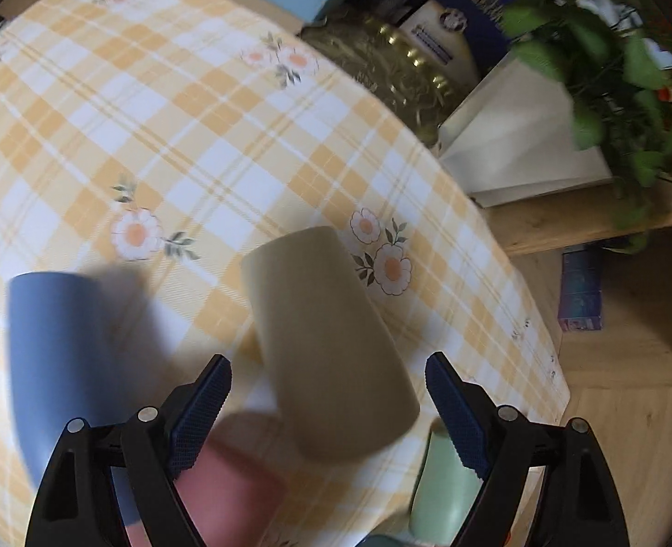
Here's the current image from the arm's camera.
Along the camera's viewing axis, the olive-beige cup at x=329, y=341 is 4.5 inches out.
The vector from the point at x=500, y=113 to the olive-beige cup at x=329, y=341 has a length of 10.0 inches.
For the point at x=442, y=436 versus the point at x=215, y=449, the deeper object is the point at x=442, y=436.
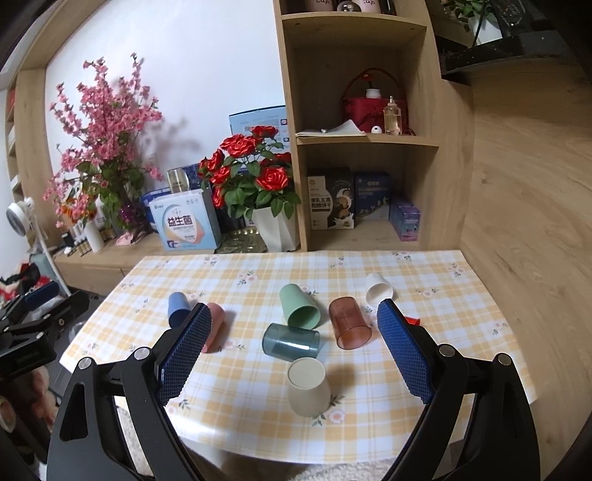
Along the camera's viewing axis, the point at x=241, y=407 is 12.4 inches out.
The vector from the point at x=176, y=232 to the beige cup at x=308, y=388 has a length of 32.4 inches.
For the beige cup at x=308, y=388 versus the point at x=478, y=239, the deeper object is the point at x=478, y=239.
